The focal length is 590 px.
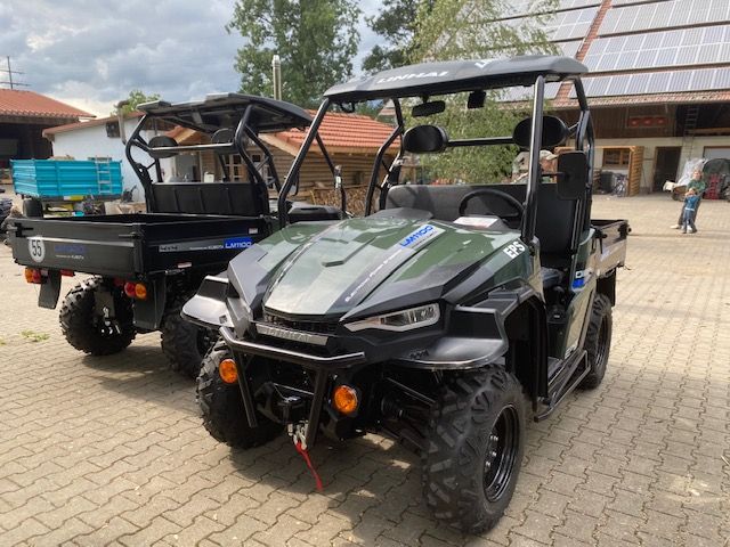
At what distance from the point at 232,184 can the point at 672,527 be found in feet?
14.6

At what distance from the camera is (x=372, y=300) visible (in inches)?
95.8

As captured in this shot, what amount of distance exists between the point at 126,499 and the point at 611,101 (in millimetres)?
22258

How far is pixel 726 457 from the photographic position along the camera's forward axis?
11.7ft

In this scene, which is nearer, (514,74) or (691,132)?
(514,74)

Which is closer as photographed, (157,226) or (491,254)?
(491,254)

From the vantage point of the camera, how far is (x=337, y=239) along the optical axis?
300cm

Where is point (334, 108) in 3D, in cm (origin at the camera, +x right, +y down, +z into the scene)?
(-21, -114, 407)

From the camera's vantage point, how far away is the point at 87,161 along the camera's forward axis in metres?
17.0

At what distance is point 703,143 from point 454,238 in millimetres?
26237

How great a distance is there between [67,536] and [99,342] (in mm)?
2756

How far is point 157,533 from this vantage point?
2744 millimetres

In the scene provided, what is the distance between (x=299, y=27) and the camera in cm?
3622

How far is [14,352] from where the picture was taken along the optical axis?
5.51 meters

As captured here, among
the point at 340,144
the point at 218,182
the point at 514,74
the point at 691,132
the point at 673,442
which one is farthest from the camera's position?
the point at 691,132

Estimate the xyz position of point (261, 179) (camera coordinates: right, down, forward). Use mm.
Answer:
(-950, -866, 5414)

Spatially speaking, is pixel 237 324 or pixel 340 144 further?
pixel 340 144

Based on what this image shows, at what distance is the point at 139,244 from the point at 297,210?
1.90m

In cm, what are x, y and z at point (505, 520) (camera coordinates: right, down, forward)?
(68, 120, 286)

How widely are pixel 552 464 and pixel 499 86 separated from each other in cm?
220

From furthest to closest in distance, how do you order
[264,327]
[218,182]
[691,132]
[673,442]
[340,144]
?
[691,132], [340,144], [218,182], [673,442], [264,327]

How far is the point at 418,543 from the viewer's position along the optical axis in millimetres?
2660

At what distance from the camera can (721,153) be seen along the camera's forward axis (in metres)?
24.5
